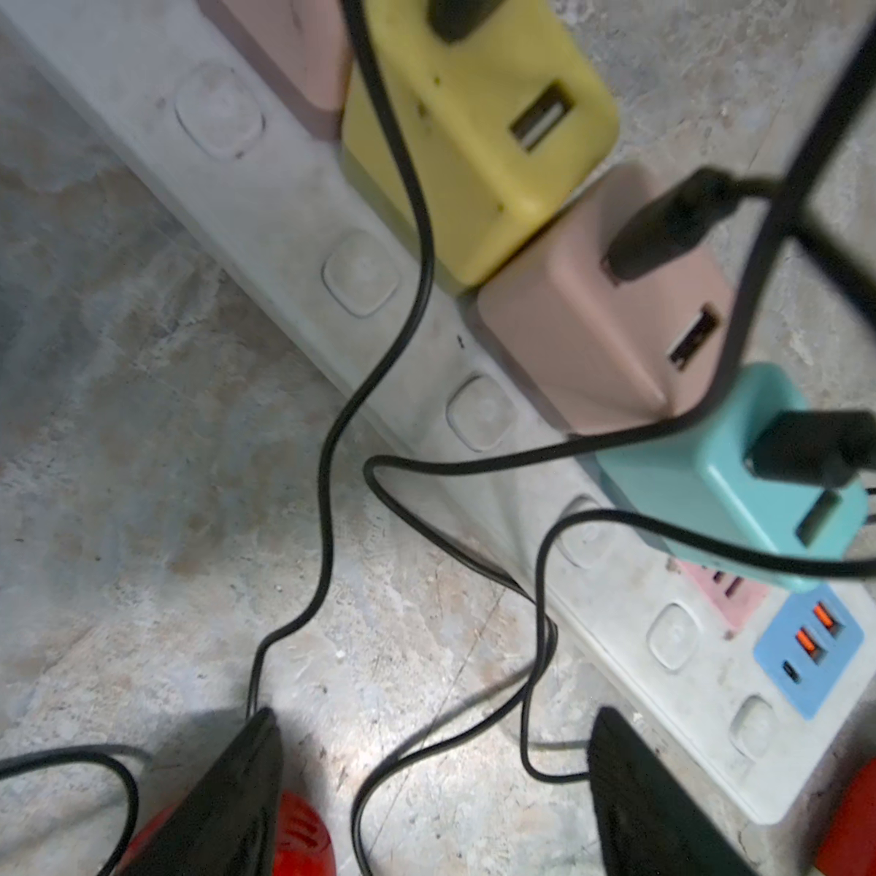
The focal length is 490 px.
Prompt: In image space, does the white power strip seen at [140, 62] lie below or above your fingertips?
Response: above

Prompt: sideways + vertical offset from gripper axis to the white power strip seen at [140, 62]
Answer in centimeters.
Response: 6.2cm left, 10.9cm up

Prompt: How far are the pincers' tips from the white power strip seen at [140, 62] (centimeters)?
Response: 14.0cm

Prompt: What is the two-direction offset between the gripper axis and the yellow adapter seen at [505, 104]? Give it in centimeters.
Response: 1.0cm right, 9.8cm up

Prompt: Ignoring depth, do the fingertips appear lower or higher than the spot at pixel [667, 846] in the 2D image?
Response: higher

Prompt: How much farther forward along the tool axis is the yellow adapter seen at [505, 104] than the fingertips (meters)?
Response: 0.026m

